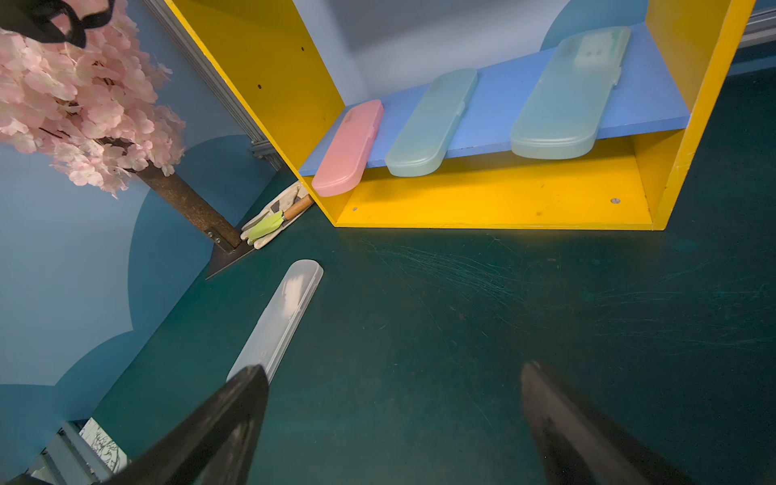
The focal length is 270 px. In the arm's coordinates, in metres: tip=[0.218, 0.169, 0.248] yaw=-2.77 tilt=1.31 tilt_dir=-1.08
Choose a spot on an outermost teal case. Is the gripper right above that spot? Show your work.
Outermost teal case: pixel (559, 118)
Where the gripper would land: (499, 482)
Offset right in the picture ≈ 0.149 m
Offset up in the picture ≈ 0.246 m
Picture right, in the arm's axes = (cos(yaw), sin(yaw)) = (cos(-2.77), sin(-2.77)) = (-0.932, -0.363)
Picture up, in the arm's axes = (-sin(yaw), cos(yaw)) = (0.363, -0.932)
Move = offset right · picture right + offset up · picture up = 0.149 · (-0.932, -0.363) + 0.246 · (0.363, -0.932) = (-0.050, -0.283) m
Goal = tip + move = (0.218, 0.169) + (-0.050, -0.283) = (0.168, -0.114) m
Distance to move = √((-0.050)² + (-0.283)²) = 0.287 m
Lined up (within 0.02 m)? 0.287 ≥ 0.02, so no
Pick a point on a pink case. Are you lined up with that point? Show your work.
Pink case: pixel (340, 170)
Where the gripper would land: (499, 482)
Offset right in the picture ≈ -0.113 m
Offset up in the picture ≈ 0.302 m
Picture right, in the arm's axes = (cos(yaw), sin(yaw)) = (cos(-2.77), sin(-2.77)) = (-0.932, -0.363)
Picture up, in the arm's axes = (-sin(yaw), cos(yaw)) = (0.363, -0.932)
Move = offset right · picture right + offset up · picture up = -0.113 · (-0.932, -0.363) + 0.302 · (0.363, -0.932) = (0.215, -0.240) m
Goal = tip + move = (0.218, 0.169) + (0.215, -0.240) = (0.433, -0.071) m
Distance to move = √(0.215² + (-0.240)²) = 0.322 m
Lined up (within 0.02 m)? 0.322 ≥ 0.02, so no
